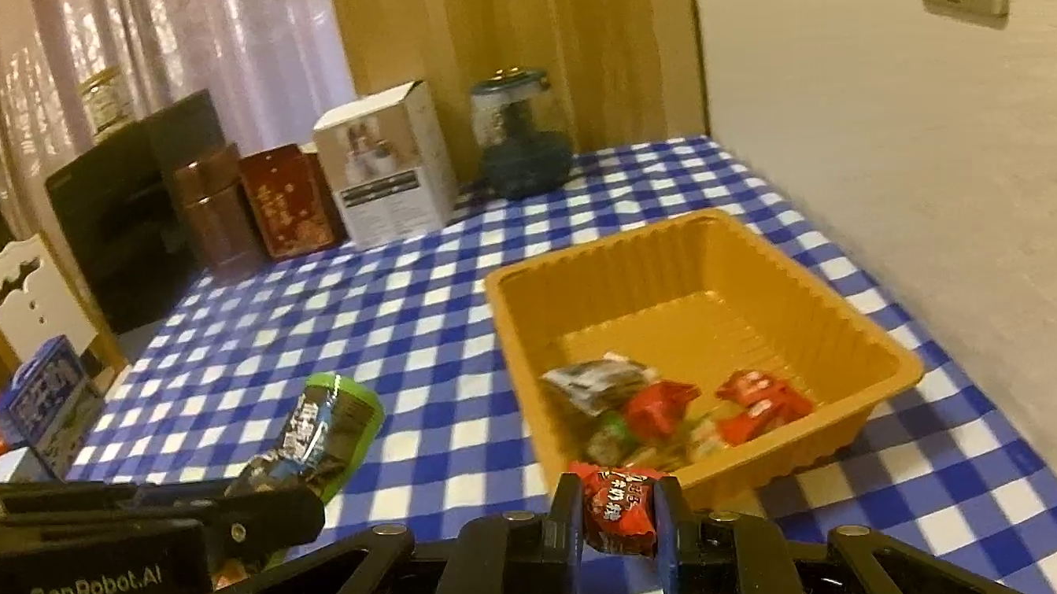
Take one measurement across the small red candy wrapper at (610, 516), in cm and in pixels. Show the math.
True size ≈ 1.9 cm
Edge pixels: (607, 552), (616, 470)
Size in pixels = √((616 - 607)² + (552 - 470)²) = 82 px
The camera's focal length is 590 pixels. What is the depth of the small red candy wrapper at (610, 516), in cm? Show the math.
Depth = focal length · true size / size in pixels = 590 · 1.9 / 82 = 13.7 cm
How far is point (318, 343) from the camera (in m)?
0.549
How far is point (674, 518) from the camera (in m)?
0.105
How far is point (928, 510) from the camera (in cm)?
28.9
